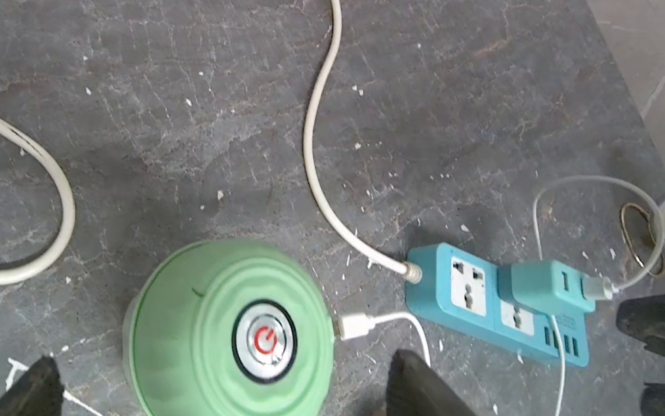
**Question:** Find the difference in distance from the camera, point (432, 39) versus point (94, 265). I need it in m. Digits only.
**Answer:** 0.240

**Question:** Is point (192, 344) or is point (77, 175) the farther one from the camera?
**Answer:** point (77, 175)

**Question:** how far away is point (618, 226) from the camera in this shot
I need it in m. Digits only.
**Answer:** 0.578

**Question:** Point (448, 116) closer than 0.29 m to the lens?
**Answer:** No

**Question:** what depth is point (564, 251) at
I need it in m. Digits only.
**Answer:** 0.514

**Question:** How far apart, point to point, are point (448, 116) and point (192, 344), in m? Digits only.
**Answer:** 0.370

